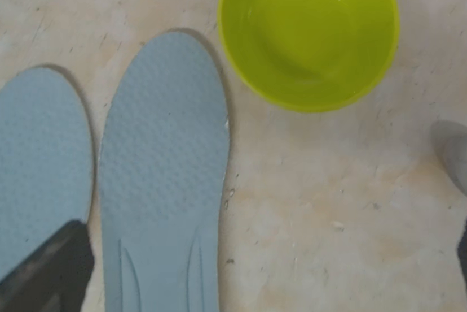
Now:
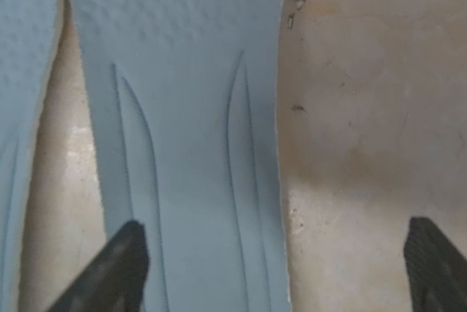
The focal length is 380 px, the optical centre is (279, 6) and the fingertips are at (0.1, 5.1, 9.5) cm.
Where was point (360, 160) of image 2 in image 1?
[268, 294]
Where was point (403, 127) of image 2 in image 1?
[292, 268]
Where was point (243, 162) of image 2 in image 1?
[196, 302]
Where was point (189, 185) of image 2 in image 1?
out of view
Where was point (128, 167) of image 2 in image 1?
[123, 310]
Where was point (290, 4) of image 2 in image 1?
[226, 194]
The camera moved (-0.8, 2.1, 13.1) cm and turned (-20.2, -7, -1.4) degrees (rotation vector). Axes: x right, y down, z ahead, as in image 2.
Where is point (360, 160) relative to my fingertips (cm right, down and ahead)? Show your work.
Match in image 1: (268, 294)
Lens distortion: small
With the camera's turn undone = (268, 294) rotated by (20.2, 7, 1.4) degrees = (309, 123)
Disparity in x = 309 - 360 = -51 px
Pixels from centre = 309 - 279 = 30 px
Depth = (focal length * move right - pixels from centre * move ahead) / disparity = (380 * (-0.8) - 30 * 13.1) / (-51) = (-304 - 393) / (-51) = -697 / (-51) = 13.7 cm
Right of the camera ~ 2.9 cm
Down from the camera ~ 5.2 cm
From the fingertips = (right, down, depth) - fingertips = (2.9, 5.2, 13.7) - (0.1, 5.1, 9.5) = (2.8, 0.1, 4.2) cm
Is that point where the fingertips would close? no
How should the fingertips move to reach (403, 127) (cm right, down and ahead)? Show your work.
Match in image 1: (292, 268)
Lens distortion: small
With the camera's turn undone = (292, 268) rotated by (20.2, 7, 1.4) degrees = (330, 106)
Disparity in x = 330 - 403 = -73 px
Pixels from centre = 330 - 279 = 51 px
Depth = (focal length * move right - pixels from centre * move ahead) / disparity = (380 * (-0.8) - 51 * 13.1) / (-73) = (-304 - 668.1) / (-73) = -972.1 / (-73) = 13.3 cm
Right of the camera ~ 4.3 cm
Down from the camera ~ 3.9 cm
From the fingertips = (right, down, depth) - fingertips = (4.3, 3.9, 13.3) - (0.1, 5.1, 9.5) = (4.2, -1.2, 3.8) cm
Is that point where the fingertips would close? no
